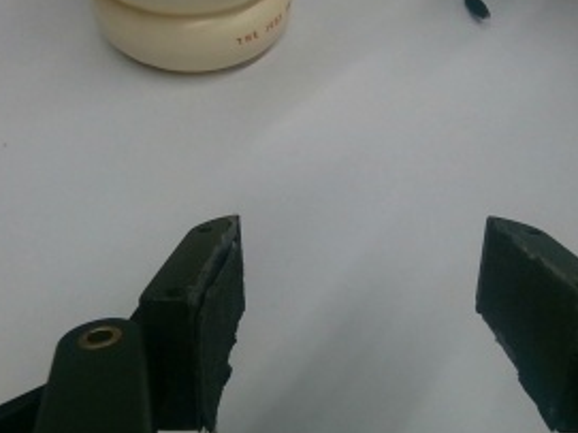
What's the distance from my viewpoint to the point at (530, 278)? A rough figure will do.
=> 8 centimetres.
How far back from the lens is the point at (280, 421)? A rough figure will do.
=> 16 centimetres.
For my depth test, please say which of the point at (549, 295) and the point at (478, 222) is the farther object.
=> The point at (478, 222).
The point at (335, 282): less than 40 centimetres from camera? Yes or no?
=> Yes.
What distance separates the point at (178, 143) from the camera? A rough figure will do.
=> 22 centimetres.
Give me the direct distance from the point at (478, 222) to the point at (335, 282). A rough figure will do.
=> 7 centimetres.
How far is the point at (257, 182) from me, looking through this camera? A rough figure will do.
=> 21 centimetres.
